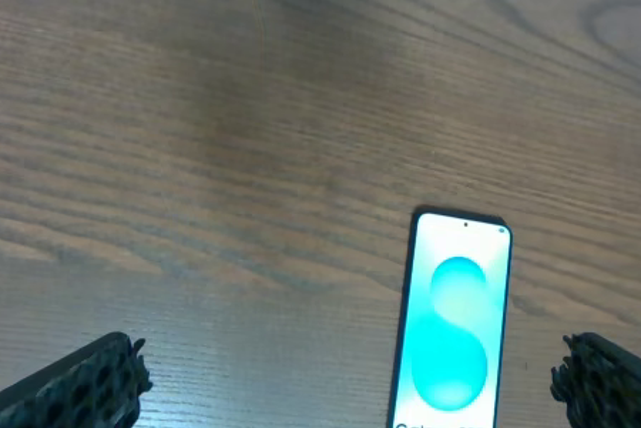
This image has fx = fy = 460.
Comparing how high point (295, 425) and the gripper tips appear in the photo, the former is lower.
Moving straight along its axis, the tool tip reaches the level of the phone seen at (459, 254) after 19.7 centimetres.
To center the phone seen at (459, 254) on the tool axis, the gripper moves 7.7 centimetres right and 10.3 centimetres down.
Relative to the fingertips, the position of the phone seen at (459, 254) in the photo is higher.
